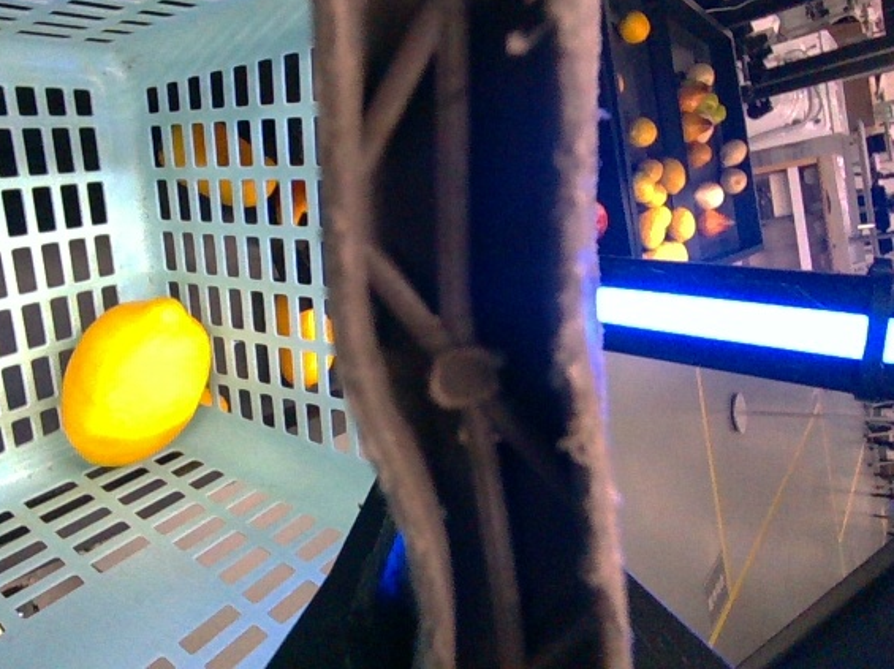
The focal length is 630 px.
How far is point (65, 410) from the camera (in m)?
0.291
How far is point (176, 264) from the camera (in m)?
0.336
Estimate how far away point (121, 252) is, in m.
0.325
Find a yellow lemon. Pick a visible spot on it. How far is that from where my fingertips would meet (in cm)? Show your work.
Where the fingertips would meet: pixel (442, 430), depth ≈ 10.2 cm
Yellow lemon: pixel (136, 380), depth ≈ 29.7 cm
Ahead = object depth - fingertip depth = 29.7 - 10.2 = 19.5 cm
Right of the fingertips ≈ -12.7 cm
Down from the fingertips ≈ 1.8 cm
Total distance = sqrt(ahead^2 + right^2 + down^2) = sqrt(19.5^2 + (-12.7)^2 + 1.8^2) = 23.3 cm
